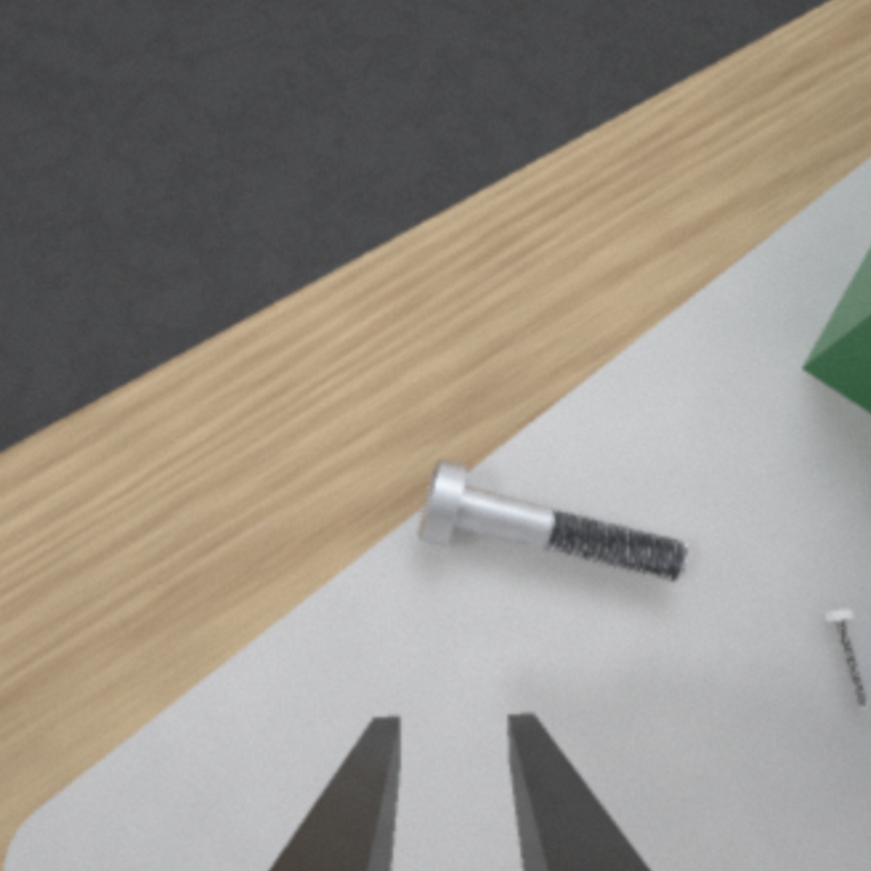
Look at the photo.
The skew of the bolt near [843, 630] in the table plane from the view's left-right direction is 84°.
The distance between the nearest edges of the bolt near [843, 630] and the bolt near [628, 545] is 1.8 in.
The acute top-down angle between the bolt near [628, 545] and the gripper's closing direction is 14°.
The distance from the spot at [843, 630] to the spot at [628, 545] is 2.7 in.
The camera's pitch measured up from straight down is 20°.
